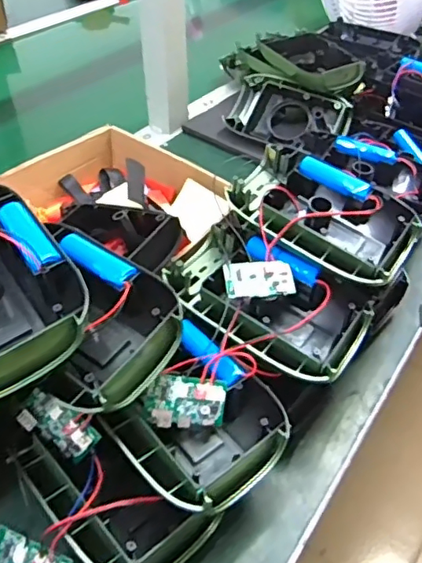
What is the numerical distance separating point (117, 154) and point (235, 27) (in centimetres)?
167.2

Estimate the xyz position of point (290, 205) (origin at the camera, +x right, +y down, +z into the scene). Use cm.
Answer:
(7.3, -7.1, 49.2)

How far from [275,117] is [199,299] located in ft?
1.245

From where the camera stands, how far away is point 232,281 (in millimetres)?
443

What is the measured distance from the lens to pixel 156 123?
73.8 centimetres

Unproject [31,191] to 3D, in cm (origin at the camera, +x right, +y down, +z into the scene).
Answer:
(-18.9, -10.1, 60.1)

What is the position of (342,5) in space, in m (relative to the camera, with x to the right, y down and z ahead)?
(0.221, -0.466, 0.843)

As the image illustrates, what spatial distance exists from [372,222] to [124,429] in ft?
0.862

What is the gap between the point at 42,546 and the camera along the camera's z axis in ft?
1.258

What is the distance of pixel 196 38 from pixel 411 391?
1.199 meters

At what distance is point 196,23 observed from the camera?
63.14 inches

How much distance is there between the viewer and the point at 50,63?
117.4cm

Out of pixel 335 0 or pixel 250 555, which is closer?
pixel 250 555

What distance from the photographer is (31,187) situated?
0.600 meters

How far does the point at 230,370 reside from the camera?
0.408 meters

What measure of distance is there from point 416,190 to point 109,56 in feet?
2.946

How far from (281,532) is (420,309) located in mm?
239

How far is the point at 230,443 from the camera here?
1.323 feet

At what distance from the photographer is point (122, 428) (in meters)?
0.389
